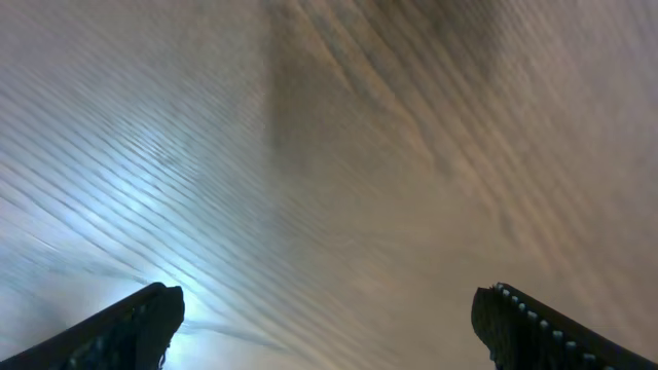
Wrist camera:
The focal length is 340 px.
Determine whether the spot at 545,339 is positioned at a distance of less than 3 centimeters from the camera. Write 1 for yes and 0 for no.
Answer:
0
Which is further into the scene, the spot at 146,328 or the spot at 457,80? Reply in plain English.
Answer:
As for the spot at 146,328 and the spot at 457,80, the farther away is the spot at 457,80.
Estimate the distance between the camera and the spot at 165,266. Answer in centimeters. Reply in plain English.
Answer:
In this image, the depth of the spot at 165,266 is roughly 22.1 centimeters.
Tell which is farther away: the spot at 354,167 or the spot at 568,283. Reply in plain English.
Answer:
Of the spot at 354,167 and the spot at 568,283, the one sitting further away is the spot at 568,283.
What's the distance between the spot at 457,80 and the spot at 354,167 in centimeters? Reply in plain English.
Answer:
The spot at 354,167 lies at a distance from the spot at 457,80 of about 9.6 centimeters.
